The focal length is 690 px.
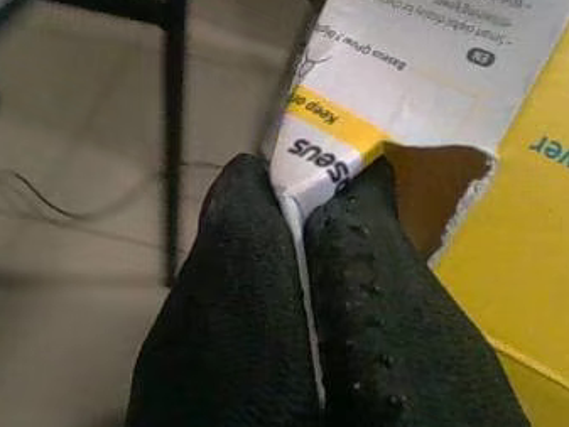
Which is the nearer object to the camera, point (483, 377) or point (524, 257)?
point (483, 377)

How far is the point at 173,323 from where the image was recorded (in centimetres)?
6.6

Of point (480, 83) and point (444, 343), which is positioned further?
point (480, 83)

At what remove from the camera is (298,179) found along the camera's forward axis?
8.7 cm

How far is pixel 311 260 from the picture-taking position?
77mm

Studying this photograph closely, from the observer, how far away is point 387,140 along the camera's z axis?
0.095 m

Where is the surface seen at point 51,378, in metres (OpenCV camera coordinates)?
(-0.307, 0.217, 0.917)

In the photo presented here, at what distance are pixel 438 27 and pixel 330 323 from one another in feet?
0.185

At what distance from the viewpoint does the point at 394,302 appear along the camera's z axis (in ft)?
0.218

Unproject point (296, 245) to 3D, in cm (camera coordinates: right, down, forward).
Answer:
(0.1, 0.3, 7.8)

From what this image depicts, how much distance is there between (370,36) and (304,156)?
27mm

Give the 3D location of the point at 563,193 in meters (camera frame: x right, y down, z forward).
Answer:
(0.037, -0.003, 0.096)

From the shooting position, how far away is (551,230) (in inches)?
3.76

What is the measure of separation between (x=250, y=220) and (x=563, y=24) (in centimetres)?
5.8

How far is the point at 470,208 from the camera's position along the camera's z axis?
97mm

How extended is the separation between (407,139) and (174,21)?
69.9cm

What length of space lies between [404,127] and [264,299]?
0.042 meters

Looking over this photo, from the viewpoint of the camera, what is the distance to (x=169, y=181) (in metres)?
0.928

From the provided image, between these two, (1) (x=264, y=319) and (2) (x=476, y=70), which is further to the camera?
(2) (x=476, y=70)

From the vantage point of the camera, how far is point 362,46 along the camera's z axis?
0.104 meters
